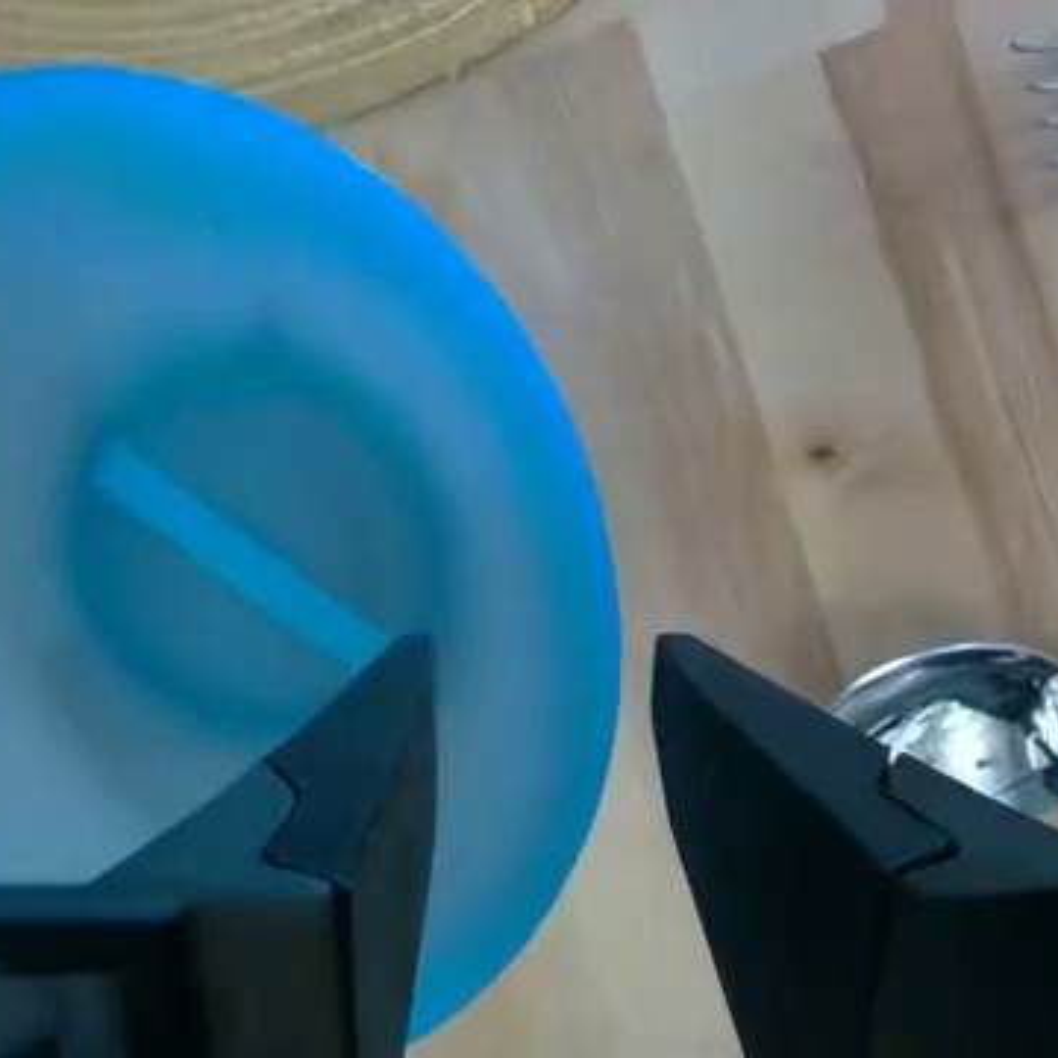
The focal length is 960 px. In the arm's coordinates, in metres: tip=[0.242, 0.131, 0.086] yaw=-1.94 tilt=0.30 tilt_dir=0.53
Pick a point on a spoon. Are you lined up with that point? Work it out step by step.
Spoon: pixel (1009, 730)
Where the gripper would land: (632, 534)
Error right in the image ≈ 0.074 m
Error up in the image ≈ -0.033 m
Image right, in the arm's axes = (cos(yaw), sin(yaw)) = (cos(-1.94), sin(-1.94)) = (-0.361, -0.933)
Image up, in the arm's axes = (-sin(yaw), cos(yaw)) = (0.933, -0.361)
Move = error right × image right + error up × image up = 0.074 × (-0.361, -0.933) + (-0.033) × (0.933, -0.361) = (-0.058, -0.057) m
New position = tip + move = (0.242, 0.131) + (-0.058, -0.057) = (0.184, 0.074) m
Length of the move = √((-0.058)² + (-0.057)²) = 0.081 m
Lined up (within 0.02 m)? 0.081 ≥ 0.02, so no
